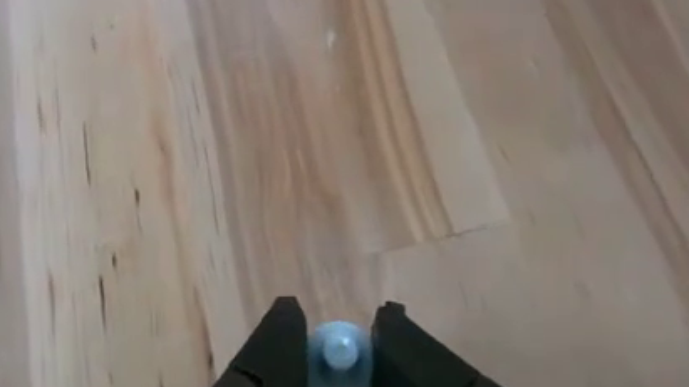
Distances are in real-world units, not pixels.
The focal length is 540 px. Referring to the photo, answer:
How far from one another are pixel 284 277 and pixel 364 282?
0.070 ft

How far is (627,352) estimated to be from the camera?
140 mm

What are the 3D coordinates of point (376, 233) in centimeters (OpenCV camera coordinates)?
(0.9, 1.1, 15.0)

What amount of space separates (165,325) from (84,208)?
4.2 cm

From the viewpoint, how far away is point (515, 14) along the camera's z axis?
18.5cm

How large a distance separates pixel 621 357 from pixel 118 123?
0.502 feet

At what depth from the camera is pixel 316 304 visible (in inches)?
5.52

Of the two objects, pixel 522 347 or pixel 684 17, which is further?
pixel 684 17

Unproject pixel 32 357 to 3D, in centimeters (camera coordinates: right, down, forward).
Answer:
(-8.0, 4.2, 13.0)

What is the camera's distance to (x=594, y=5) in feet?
0.615

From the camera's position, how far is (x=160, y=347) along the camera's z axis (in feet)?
0.437

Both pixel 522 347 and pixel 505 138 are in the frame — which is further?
pixel 505 138

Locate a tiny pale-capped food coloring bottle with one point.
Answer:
(337, 359)

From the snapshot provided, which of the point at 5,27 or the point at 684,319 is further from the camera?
the point at 5,27

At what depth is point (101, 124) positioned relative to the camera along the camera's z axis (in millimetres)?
159

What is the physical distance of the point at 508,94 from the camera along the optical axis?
0.171 m

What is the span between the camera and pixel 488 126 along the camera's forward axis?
0.166 meters

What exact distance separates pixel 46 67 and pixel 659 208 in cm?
18.7
